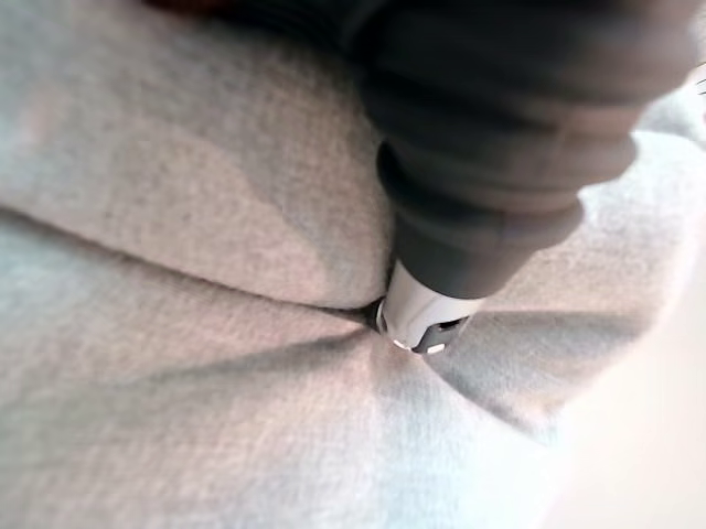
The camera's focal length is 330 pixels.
Operator: Camera distance of the spot at x=93, y=273? Tell me briefly.
Robot: 6.5 centimeters from the camera.
Operator: What's the z-distance of the spot at x=375, y=183 from the camera? Tell me briefly.
Robot: Roughly 6.7 centimeters from the viewpoint.
Operator: Where along the depth axis is the spot at x=448, y=433, counting from the camera? Tell me briefly.
Robot: I'd estimate 9.4 centimeters.
